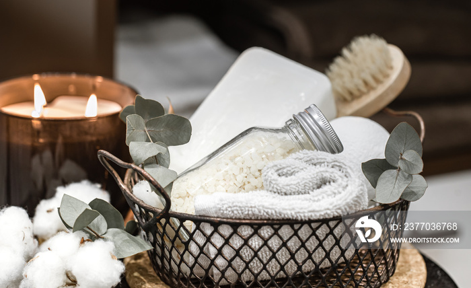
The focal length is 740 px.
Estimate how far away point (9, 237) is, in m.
0.534
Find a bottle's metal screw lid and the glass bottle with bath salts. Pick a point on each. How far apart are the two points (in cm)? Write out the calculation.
Bottle's metal screw lid: at (319, 130), depth ≈ 53.3 cm
Glass bottle with bath salts: at (253, 157), depth ≈ 54.6 cm
Offset across the image ≈ 5.2 cm
Depth offset = 54.6 − 53.3 = 1.3 cm
Distance = √(offset across the image² + depth offset²) = √(5.2² + 1.3²) = 5.4 cm
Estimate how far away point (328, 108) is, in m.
0.652
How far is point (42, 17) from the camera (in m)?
0.806
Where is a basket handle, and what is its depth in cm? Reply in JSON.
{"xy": [131, 196], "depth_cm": 53.4}
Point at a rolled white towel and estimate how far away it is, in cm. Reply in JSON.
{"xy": [280, 202], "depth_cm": 51.0}
